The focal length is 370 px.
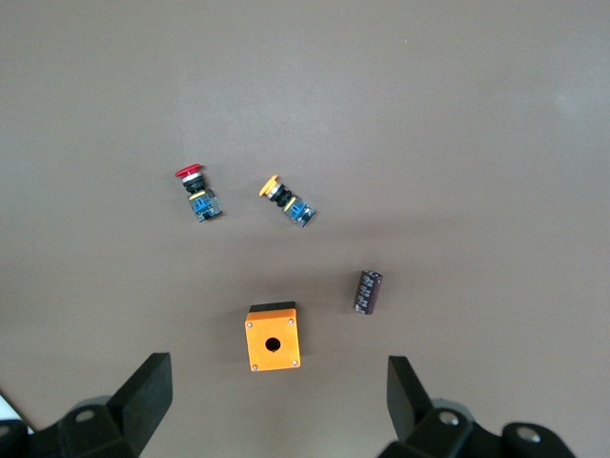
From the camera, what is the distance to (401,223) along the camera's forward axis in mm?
557

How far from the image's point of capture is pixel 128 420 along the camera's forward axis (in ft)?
0.376

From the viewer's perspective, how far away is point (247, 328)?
51.8 centimetres

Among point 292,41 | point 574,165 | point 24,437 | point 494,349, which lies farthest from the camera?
point 494,349

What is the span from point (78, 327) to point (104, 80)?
37.4 cm

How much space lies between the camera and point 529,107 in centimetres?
53.3

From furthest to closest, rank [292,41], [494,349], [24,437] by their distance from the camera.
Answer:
[494,349]
[292,41]
[24,437]

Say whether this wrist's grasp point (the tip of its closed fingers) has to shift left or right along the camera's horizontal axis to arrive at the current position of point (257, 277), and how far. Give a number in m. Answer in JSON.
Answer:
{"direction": "left", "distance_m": 0.065}

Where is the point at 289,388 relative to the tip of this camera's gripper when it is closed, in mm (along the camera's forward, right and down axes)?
(433, -19, 197)

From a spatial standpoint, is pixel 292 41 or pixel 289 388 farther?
pixel 289 388

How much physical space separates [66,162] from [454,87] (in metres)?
0.570

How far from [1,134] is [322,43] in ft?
1.554

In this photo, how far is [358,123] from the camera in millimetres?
531

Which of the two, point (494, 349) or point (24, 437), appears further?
point (494, 349)

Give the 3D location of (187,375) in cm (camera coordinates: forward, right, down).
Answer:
(58.9, -19.3, 23.3)

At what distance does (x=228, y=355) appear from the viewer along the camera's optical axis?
585mm

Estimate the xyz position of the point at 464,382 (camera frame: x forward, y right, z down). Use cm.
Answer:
(60.3, 25.9, 24.9)

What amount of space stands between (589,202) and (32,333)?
2.904ft

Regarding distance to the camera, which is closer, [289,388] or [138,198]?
[138,198]

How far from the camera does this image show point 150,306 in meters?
0.569

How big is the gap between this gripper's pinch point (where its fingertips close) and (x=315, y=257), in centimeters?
39.9

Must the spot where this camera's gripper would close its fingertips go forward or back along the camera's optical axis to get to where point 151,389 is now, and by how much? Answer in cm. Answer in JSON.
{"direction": "back", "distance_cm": 3.4}

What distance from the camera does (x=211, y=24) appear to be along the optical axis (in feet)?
1.654

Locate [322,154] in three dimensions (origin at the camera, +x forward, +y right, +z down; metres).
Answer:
(0.537, 0.022, -0.111)

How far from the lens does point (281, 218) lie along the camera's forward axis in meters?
0.551

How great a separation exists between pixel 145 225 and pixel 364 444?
504mm

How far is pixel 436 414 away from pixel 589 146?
0.609m
